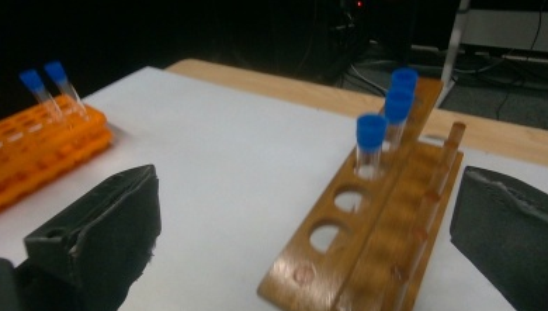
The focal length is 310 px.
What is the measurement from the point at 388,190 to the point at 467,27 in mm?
1582

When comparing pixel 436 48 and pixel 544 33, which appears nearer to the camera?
pixel 544 33

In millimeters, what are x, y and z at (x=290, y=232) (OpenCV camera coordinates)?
(14, 68, 267)

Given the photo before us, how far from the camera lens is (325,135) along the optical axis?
37.1 cm

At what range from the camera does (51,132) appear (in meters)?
0.363

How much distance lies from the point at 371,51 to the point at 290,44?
2.529 feet

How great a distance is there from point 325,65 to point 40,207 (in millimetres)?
1550

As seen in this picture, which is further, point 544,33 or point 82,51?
point 544,33

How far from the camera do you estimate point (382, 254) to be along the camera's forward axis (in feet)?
0.738

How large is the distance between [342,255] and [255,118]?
294 millimetres

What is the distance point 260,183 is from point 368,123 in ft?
0.566

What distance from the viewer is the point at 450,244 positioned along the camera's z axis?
239 millimetres

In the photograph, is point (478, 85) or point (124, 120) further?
point (478, 85)

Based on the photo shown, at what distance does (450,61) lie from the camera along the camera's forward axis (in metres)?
1.470

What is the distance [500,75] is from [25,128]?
6.608ft

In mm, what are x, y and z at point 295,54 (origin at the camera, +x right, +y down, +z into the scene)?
(114, -529, 1602)

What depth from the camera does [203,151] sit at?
1.243ft

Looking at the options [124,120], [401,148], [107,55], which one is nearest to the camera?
[401,148]

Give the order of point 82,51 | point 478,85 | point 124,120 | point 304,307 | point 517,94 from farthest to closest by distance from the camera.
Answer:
point 478,85, point 517,94, point 82,51, point 124,120, point 304,307

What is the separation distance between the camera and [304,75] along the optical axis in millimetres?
1683

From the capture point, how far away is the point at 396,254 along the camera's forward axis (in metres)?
0.224

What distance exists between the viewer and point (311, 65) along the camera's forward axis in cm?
166.3

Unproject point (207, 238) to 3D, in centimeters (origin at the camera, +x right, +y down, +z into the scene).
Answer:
(-6.0, 7.5, 27.4)
